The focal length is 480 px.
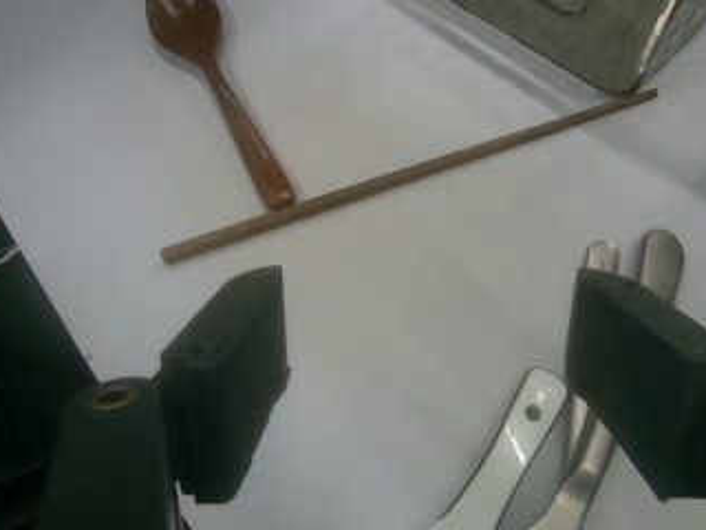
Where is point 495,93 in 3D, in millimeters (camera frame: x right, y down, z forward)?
(74, -88, 242)

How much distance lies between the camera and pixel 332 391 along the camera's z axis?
197 millimetres

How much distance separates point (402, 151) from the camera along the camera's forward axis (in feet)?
0.780

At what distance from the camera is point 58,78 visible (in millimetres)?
301

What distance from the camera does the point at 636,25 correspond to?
0.627 feet

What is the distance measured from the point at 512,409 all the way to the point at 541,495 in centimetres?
3.1

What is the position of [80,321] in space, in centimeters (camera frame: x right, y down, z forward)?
(-12.6, 2.6, 23.0)

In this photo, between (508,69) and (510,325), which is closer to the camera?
(510,325)

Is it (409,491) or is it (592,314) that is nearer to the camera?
(592,314)

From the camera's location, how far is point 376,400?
192 mm

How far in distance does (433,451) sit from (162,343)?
4.98 inches

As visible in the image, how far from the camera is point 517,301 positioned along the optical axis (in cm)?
19.8

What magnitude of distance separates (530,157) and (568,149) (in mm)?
18

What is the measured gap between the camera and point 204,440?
69mm

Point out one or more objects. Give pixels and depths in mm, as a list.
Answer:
- white ceramic spoon (501, 453): 174 mm

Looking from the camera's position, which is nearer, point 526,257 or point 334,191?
point 526,257

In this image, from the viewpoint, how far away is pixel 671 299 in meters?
0.183

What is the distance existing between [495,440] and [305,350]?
0.084 metres
